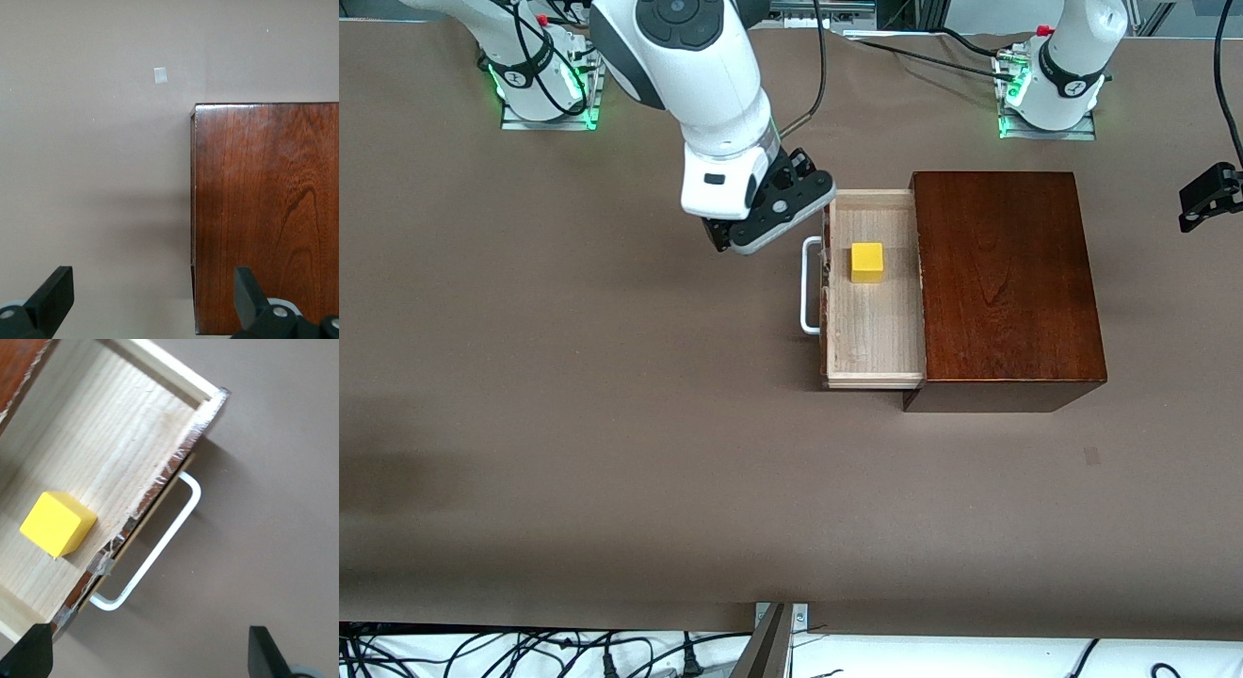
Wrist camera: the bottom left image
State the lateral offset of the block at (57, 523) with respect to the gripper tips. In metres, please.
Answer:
Approximately 0.104 metres left.
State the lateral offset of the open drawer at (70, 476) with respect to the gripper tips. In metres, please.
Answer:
Approximately 0.105 metres left.
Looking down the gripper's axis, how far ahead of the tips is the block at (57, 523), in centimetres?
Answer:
Around 17.3 centimetres to go.
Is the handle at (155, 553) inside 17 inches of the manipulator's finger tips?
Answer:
yes
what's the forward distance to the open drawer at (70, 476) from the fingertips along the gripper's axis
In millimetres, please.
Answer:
225 millimetres more.
